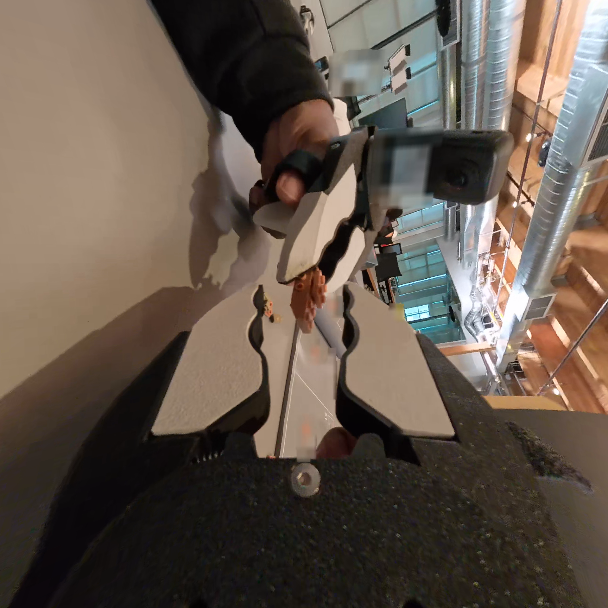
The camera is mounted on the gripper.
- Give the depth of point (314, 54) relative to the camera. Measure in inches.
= 161.2
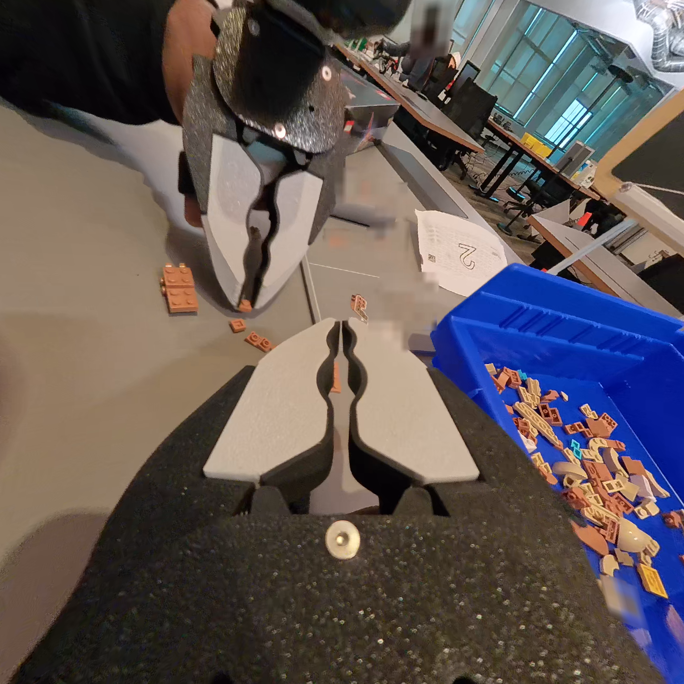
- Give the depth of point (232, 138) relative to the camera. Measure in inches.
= 6.1
